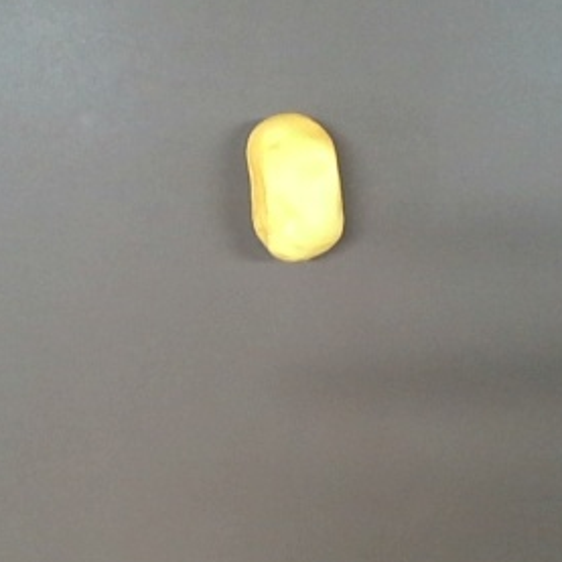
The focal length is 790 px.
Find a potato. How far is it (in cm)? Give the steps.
Position in the image: (295, 185)
Endpoints: (290, 113), (301, 261)
Size in pixels = √((301 − 290)² + (261 − 113)²) = 148 px
Physical size ≈ 9.3 cm
Depth = focal length × physical size ÷ size in pixels = 790 × 9.3 ÷ 148 = 49.6 cm
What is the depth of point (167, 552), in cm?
62.4
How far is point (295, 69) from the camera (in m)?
0.513
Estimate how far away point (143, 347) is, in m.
0.575
